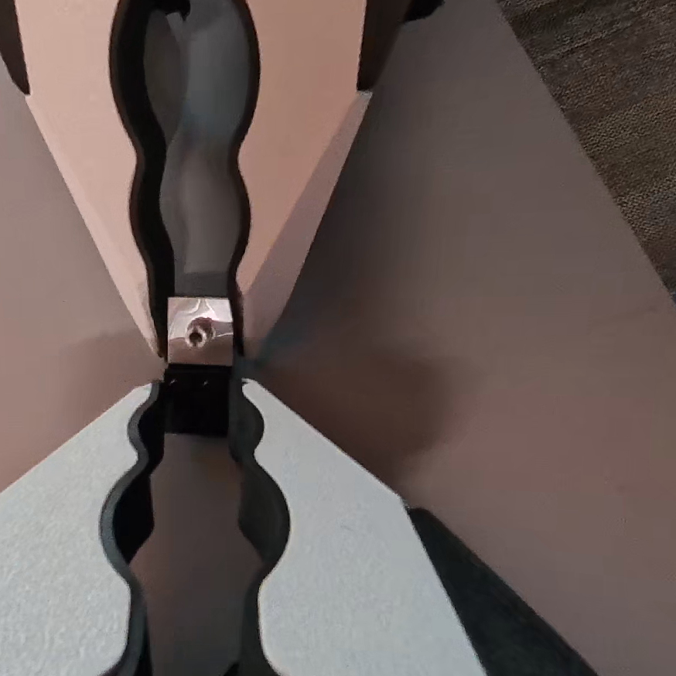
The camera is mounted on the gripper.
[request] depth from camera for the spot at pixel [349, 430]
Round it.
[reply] ~16 centimetres
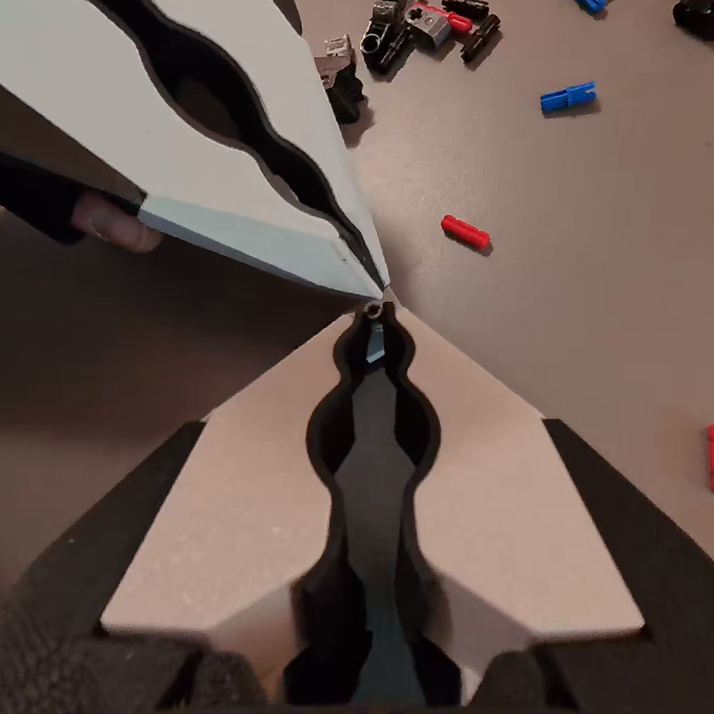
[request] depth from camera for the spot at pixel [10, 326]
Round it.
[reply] ~21 centimetres
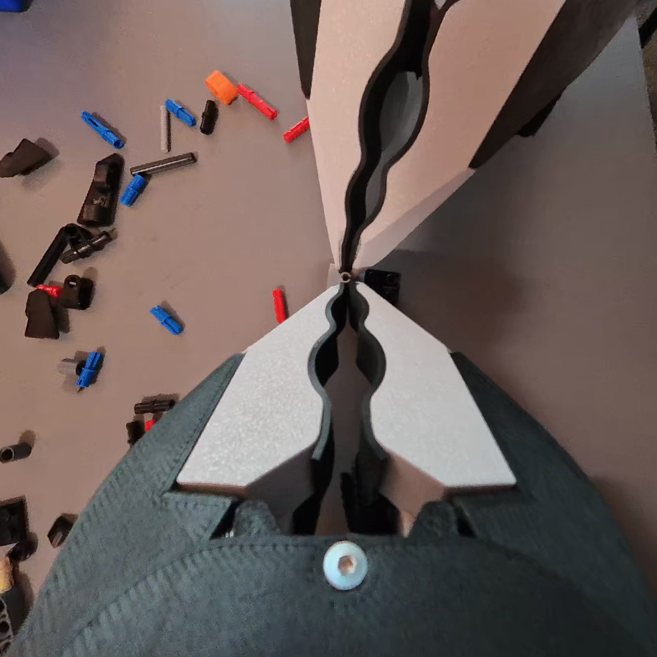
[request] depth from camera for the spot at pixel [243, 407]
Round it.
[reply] ~8 centimetres
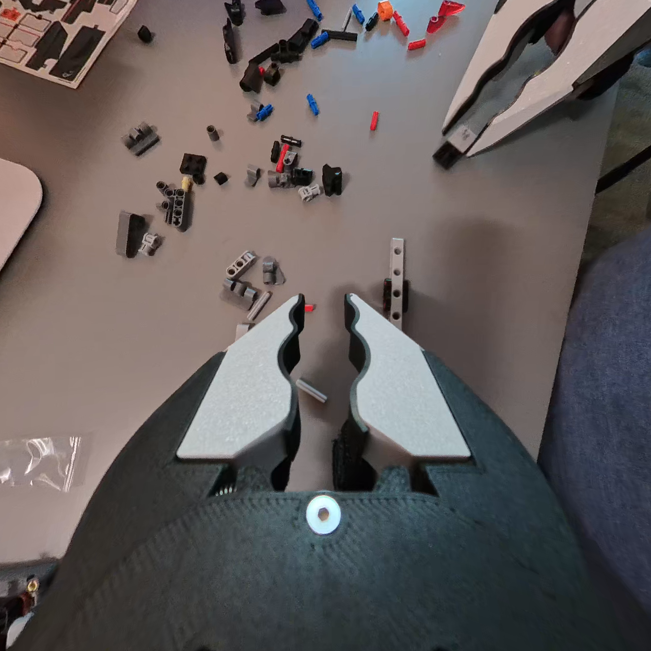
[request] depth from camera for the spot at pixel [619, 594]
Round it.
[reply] ~14 centimetres
